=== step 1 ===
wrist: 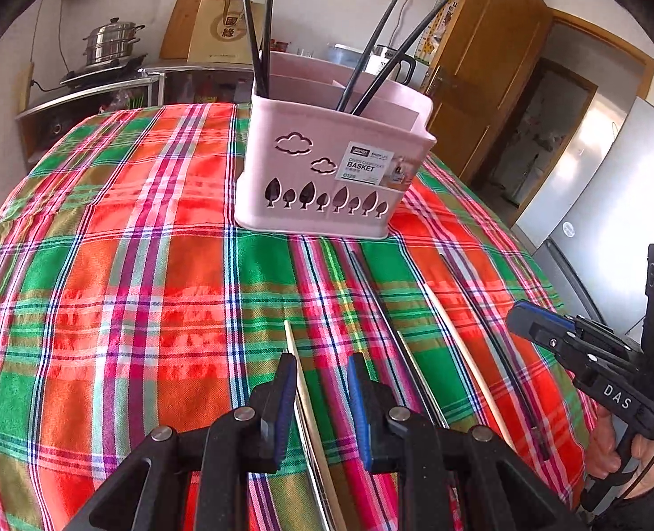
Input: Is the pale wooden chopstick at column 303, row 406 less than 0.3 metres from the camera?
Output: Yes.
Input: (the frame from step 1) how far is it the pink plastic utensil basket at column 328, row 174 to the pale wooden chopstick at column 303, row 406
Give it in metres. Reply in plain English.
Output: The pink plastic utensil basket at column 328, row 174 and the pale wooden chopstick at column 303, row 406 sit about 0.162 metres from each other.
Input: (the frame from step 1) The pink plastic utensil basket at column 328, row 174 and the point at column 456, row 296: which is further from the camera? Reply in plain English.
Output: Out of the pink plastic utensil basket at column 328, row 174 and the point at column 456, row 296, the one further from the camera is the point at column 456, row 296.
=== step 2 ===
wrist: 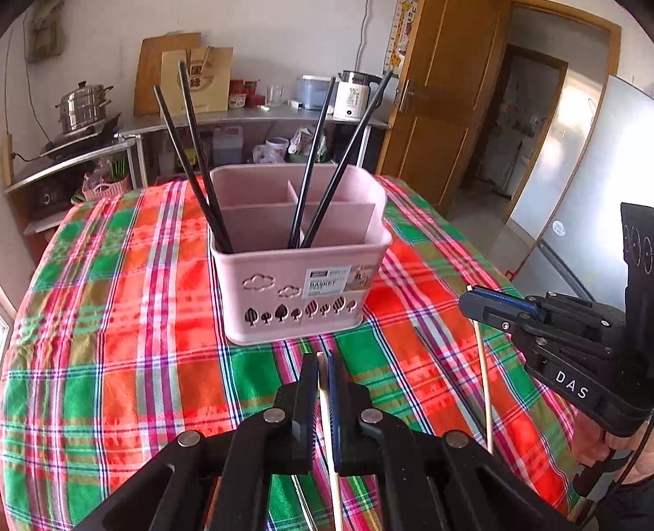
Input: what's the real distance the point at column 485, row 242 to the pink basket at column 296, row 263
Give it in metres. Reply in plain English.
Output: The direct distance between the point at column 485, row 242 and the pink basket at column 296, row 263 works out to 2.326 metres.
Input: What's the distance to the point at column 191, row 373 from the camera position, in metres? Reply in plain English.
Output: The depth of the point at column 191, row 373 is 0.213 metres.
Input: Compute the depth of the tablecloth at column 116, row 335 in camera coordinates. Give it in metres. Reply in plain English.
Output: The camera sees the tablecloth at column 116, row 335 at a depth of 0.220 metres.
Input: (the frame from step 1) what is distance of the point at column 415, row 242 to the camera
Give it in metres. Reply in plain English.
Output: The depth of the point at column 415, row 242 is 0.277 metres.
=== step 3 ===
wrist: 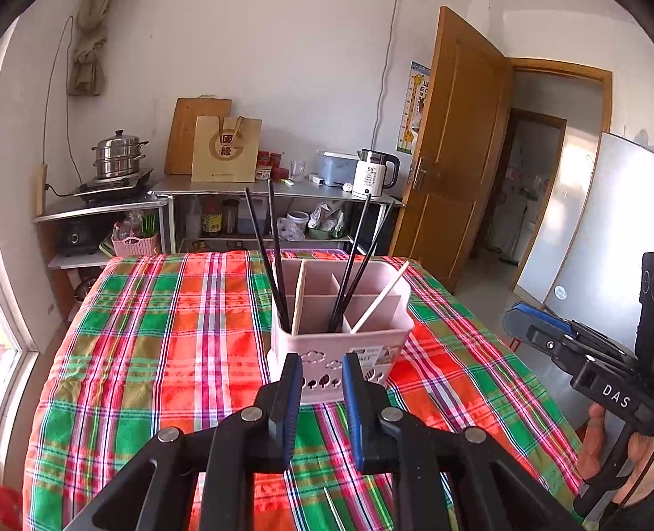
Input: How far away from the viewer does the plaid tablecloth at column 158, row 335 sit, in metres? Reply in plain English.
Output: The depth of the plaid tablecloth at column 158, row 335 is 0.333 metres.
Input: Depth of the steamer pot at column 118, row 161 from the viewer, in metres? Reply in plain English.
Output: Judging by eye, the steamer pot at column 118, row 161 is 0.911 metres from the camera.
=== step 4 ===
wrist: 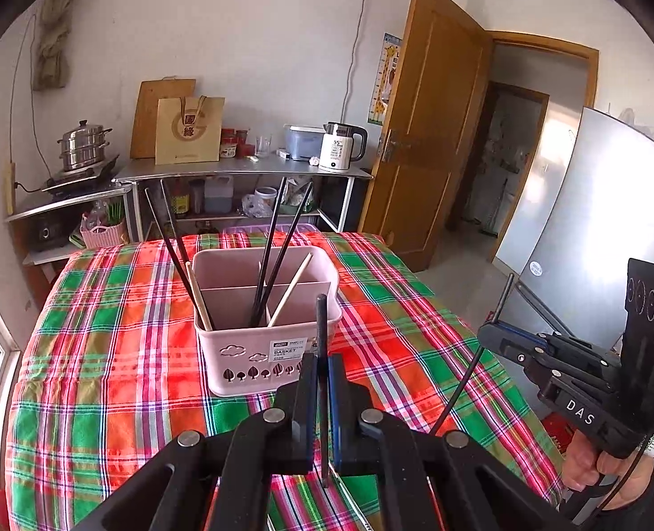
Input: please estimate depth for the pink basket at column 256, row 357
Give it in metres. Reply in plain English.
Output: From where the picture was taken, the pink basket at column 256, row 357 is about 0.266 metres away.
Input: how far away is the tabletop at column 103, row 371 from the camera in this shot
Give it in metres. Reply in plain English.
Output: In camera coordinates, the tabletop at column 103, row 371 has a depth of 0.249 metres.
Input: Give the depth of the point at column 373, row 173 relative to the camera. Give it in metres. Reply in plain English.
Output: From the lens, the point at column 373, row 173 is about 1.373 metres away.
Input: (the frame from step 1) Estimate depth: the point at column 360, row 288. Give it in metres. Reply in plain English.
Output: The distance between the lens and the point at column 360, row 288 is 0.210 metres.
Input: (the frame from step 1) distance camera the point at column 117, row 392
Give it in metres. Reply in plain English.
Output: The photo places the point at column 117, row 392 at a depth of 0.105 metres.
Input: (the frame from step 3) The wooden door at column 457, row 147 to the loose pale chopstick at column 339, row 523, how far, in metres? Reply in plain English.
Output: Measured in 3D, the distance from the wooden door at column 457, row 147 to the loose pale chopstick at column 339, row 523 is 1.690 metres.
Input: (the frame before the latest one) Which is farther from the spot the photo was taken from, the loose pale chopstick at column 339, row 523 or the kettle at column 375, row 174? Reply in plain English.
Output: Of the loose pale chopstick at column 339, row 523 and the kettle at column 375, row 174, the one with the larger depth is the kettle.
